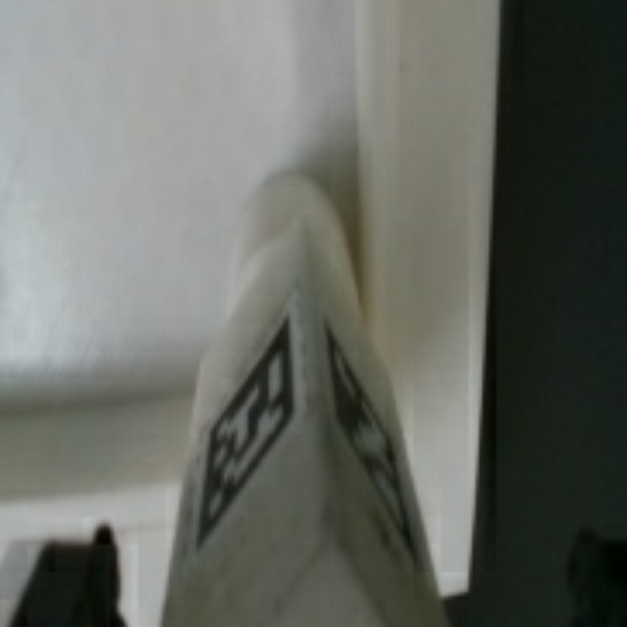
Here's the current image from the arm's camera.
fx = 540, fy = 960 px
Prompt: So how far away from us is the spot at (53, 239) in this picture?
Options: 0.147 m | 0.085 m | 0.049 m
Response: 0.147 m

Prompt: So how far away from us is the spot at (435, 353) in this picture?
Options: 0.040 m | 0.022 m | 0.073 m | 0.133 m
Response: 0.133 m

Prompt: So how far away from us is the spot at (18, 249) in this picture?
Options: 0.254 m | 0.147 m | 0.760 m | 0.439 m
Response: 0.147 m

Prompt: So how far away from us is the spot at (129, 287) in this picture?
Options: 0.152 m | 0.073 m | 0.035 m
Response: 0.152 m

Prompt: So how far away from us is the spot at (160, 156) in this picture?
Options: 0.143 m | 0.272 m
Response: 0.143 m

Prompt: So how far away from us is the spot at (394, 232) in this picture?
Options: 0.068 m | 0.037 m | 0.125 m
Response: 0.125 m

